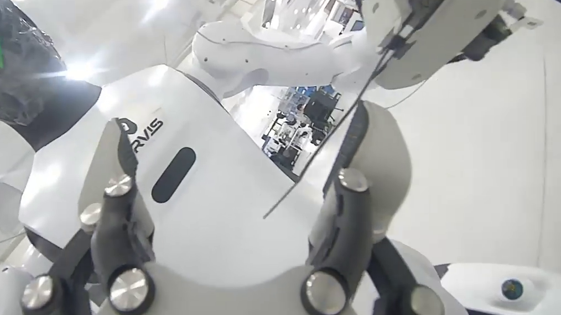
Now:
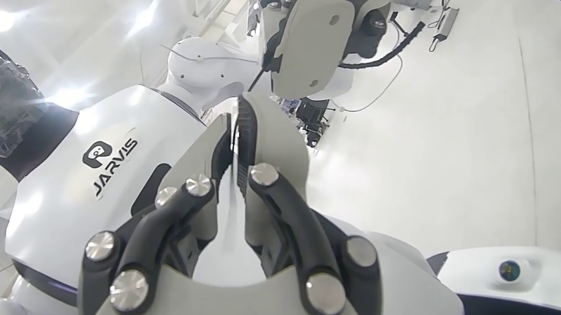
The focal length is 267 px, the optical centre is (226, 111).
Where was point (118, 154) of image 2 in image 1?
[142, 133]
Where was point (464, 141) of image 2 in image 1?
[474, 155]
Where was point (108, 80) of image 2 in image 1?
[119, 59]
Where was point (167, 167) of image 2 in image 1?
[191, 152]
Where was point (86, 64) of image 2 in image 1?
[98, 42]
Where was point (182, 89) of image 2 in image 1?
[205, 73]
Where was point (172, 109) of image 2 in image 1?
[197, 92]
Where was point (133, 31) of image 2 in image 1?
[148, 13]
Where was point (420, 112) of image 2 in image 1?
[432, 121]
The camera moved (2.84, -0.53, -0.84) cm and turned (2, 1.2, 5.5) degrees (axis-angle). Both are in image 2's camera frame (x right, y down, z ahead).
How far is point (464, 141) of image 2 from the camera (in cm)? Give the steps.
Same point in image 1: (474, 155)
Lens distortion: small
With the camera's turn undone = (474, 155) rotated by (-2, -1.2, -5.5) degrees = (468, 140)
Parallax in x = 468 - 464 = 4 px, too small to triangulate
Depth ≈ 149.6 cm
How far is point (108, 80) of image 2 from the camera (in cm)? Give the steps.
Same point in image 1: (119, 59)
Lens distortion: small
With the camera's turn undone = (119, 59) rotated by (-2, -1.2, -5.5) degrees = (109, 79)
Parallax in x = 109 - 108 = 1 px, too small to triangulate
Depth ≈ 406.3 cm
